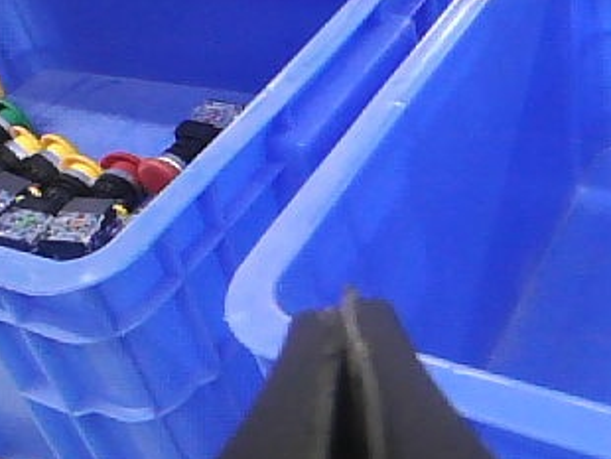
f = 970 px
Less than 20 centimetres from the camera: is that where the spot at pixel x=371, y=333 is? Yes.
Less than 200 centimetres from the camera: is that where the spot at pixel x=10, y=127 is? Yes.
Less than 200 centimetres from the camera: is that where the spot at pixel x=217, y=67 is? Yes.
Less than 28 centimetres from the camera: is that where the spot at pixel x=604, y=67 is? No.
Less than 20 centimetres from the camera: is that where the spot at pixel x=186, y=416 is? No.
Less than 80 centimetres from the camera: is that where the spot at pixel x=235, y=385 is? Yes.
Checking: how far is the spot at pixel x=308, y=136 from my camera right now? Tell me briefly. Somewhere near 39.5 centimetres.
